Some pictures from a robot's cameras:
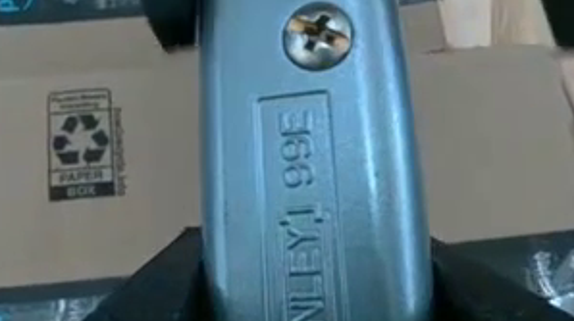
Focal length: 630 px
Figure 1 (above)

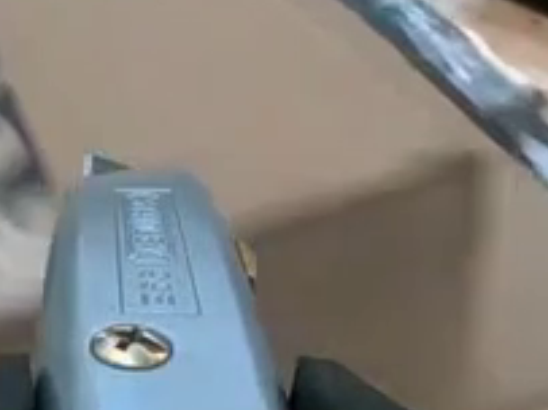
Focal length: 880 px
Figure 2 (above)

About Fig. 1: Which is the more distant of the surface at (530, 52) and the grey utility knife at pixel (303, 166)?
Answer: The surface at (530, 52)
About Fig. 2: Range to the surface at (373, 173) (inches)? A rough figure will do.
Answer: Roughly 8 inches
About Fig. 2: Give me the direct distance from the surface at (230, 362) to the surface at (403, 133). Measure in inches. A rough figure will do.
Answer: Roughly 6 inches
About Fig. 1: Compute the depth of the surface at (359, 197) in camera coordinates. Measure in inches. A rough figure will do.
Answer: Roughly 3 inches
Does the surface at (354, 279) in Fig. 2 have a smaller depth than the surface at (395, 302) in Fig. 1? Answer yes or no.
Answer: No
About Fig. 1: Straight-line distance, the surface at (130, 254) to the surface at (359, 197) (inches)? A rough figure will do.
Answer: Roughly 8 inches
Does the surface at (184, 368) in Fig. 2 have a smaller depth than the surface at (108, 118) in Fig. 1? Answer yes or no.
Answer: Yes
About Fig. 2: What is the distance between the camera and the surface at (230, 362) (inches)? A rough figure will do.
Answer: Roughly 4 inches
